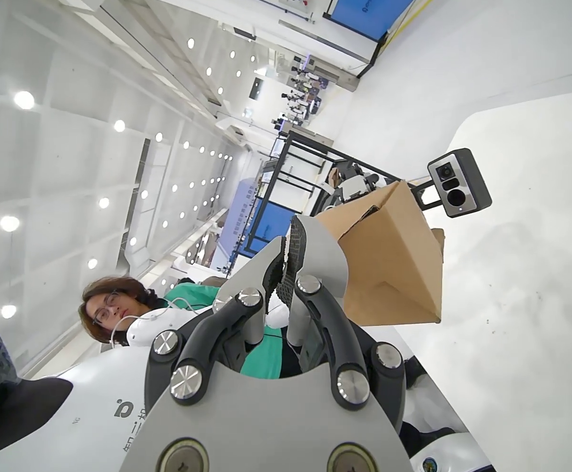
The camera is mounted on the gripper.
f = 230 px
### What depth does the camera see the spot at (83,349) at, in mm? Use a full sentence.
The spot at (83,349) sits 3480 mm from the camera.

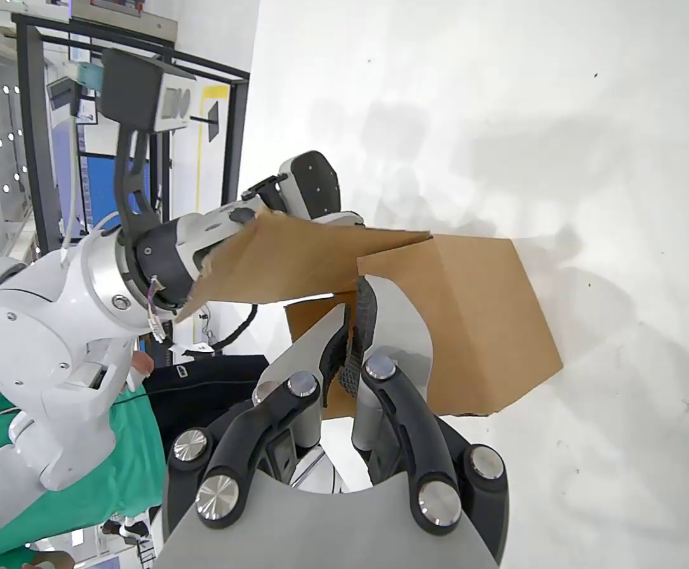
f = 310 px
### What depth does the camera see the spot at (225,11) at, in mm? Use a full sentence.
The spot at (225,11) sits 2105 mm from the camera.

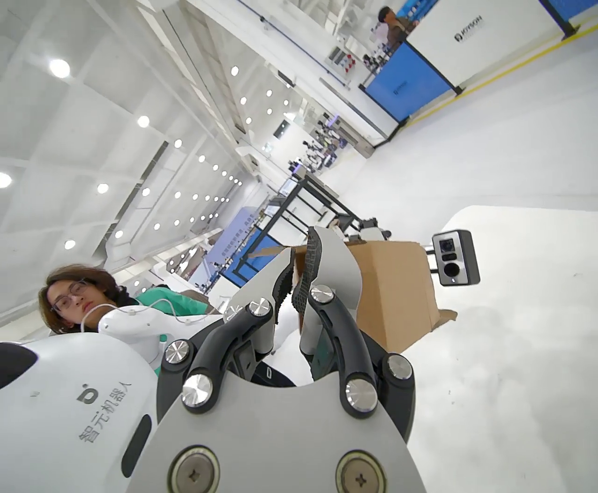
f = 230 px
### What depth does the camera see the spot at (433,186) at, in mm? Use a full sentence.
The spot at (433,186) sits 2032 mm from the camera.

